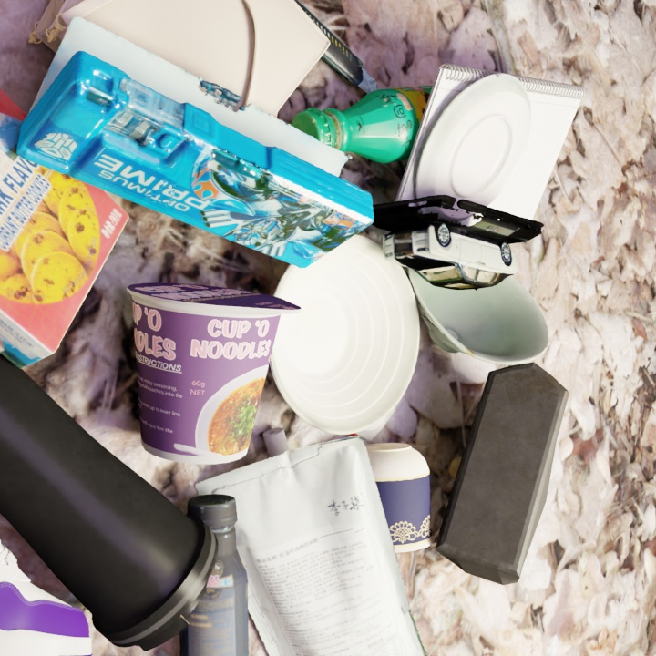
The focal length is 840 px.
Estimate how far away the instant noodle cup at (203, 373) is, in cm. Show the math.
Opposite edges: (213, 286), (213, 464)
Real span: about 13.6 cm
Span in pixels = 464 - 286 = 178 px
Depth = focal length * real span / span in pixels = 840 * 13.6 / 178 = 64.2 cm
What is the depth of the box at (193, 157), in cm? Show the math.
Opposite edges: (47, 72), (366, 229)
Real span: about 25.7 cm
Span in pixels = sqrt((366 - 47)^2 + (229 - 72)^2) = 356 px
Depth = focal length * real span / span in pixels = 840 * 25.7 / 356 = 60.6 cm
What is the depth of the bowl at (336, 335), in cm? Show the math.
Opposite edges: (357, 235), (357, 434)
Real span: about 18.0 cm
Span in pixels = 434 - 235 = 199 px
Depth = focal length * real span / span in pixels = 840 * 18.0 / 199 = 76.0 cm
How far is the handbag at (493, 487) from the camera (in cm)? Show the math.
Opposite edges: (537, 364), (475, 576)
Real span: about 22.9 cm
Span in pixels = sqrt((537 - 475)^2 + (576 - 364)^2) = 221 px
Depth = focal length * real span / span in pixels = 840 * 22.9 / 221 = 87.0 cm
